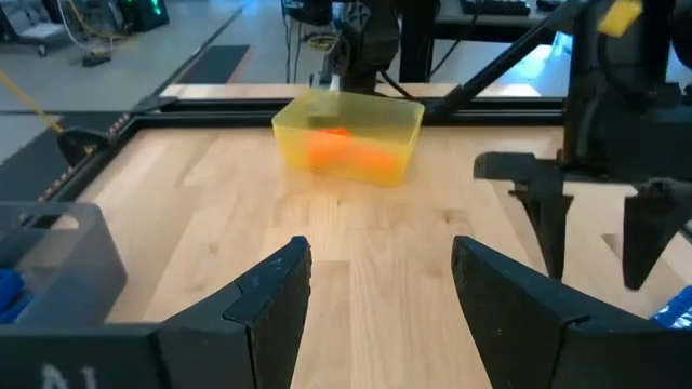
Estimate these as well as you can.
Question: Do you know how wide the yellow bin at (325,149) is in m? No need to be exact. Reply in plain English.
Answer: My estimate is 0.19 m.

